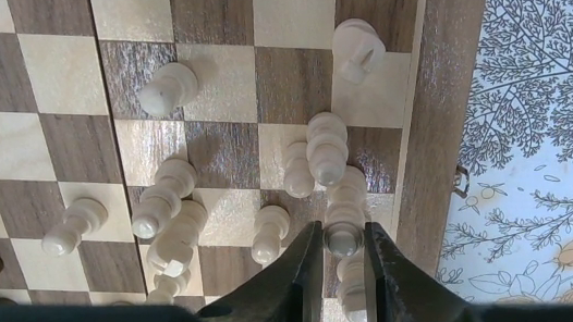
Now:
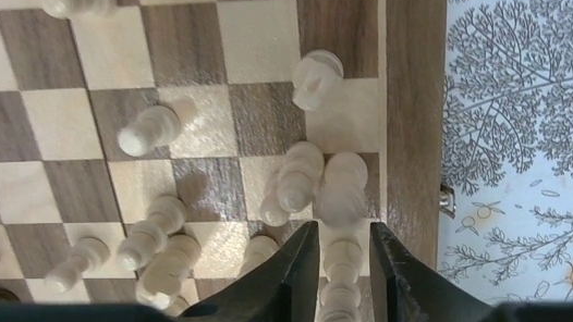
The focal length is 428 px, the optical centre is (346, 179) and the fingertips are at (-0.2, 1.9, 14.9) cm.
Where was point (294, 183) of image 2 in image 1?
[330, 157]
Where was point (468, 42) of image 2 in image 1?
[496, 24]
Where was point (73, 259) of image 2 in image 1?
[70, 220]
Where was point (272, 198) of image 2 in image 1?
[299, 169]
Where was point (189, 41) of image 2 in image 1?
out of view
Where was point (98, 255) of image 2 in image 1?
[97, 217]
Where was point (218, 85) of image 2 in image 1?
[243, 46]
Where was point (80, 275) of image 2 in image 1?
[79, 238]
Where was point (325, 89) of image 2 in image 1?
[375, 63]
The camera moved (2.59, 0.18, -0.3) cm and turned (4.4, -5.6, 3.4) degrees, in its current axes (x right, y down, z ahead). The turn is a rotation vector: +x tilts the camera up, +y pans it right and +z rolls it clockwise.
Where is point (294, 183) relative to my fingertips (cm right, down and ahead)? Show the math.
Match in image 1: (330, 157)
Lens distortion: small
With the camera's turn undone = (330, 157) rotated by (-4.4, 5.6, -3.4) degrees = (372, 190)
Disparity in x = 372 − 294 = 78 px
Pixels from centre = 372 − 346 = 26 px
Depth = (focal length × move right − pixels from centre × move ahead) / disparity = (428 × 2.59 − 26 × (-0.3)) / 78 = (1108.52 − (-7.8)) / 78 = 1116.32 / 78 = 14.3 cm
Right of the camera = (x − centre x) × depth / focal length = (294 − 346) × 14.3 / 428 = -1.7 cm
Down from the camera = (y − centre y) × depth / focal length = (183 − 179) × 14.3 / 428 = 0.1 cm
Offset = (right, down, depth) − fingertips = (-1.7, 0.1, 14.3) − (-0.2, 1.9, 14.9) = (-1.5, -1.8, -0.6) cm
Would the fingertips close on that exact spot? maybe
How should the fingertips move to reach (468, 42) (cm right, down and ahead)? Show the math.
Match in image 1: (496, 24)
Lens distortion: small
With the camera's turn undone = (496, 24) rotated by (-4.4, 5.6, -3.4) degrees = (531, 45)
Disparity in x = 531 − 468 = 63 px
Pixels from centre = 531 − 346 = 185 px
Depth = (focal length × move right − pixels from centre × move ahead) / disparity = (428 × 2.59 − 185 × (-0.3)) / 63 = (1108.52 − (-55.5)) / 63 = 1164.02 / 63 = 18.5 cm
Right of the camera = (x − centre x) × depth / focal length = (468 − 346) × 18.5 / 428 = 5.3 cm
Down from the camera = (y − centre y) × depth / focal length = (42 − 179) × 18.5 / 428 = -5.9 cm
Offset = (right, down, depth) − fingertips = (5.3, -5.9, 18.5) − (-0.2, 1.9, 14.9) = (5.5, -7.8, 3.6) cm
Would the fingertips close on that exact spot? no
